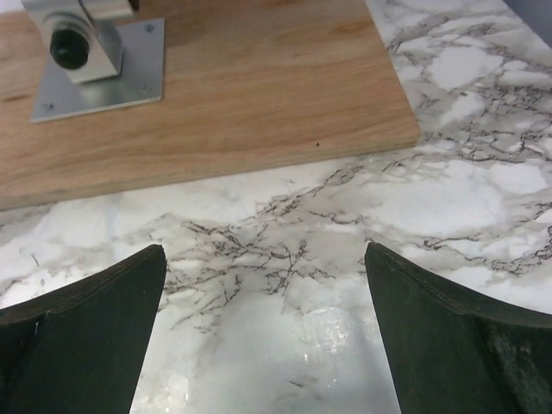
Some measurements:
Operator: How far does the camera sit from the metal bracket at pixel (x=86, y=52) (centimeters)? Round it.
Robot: Somewhere near 23 centimeters.
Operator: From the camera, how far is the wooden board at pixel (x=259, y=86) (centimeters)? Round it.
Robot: Its depth is about 25 centimeters.
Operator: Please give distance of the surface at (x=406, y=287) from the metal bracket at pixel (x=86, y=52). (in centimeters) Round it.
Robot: I get 25 centimeters.
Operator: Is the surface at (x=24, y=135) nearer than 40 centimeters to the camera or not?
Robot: yes
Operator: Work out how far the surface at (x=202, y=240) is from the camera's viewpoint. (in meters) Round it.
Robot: Looks like 0.21 meters.
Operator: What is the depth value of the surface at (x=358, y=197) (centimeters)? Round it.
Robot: The depth is 21 centimeters.
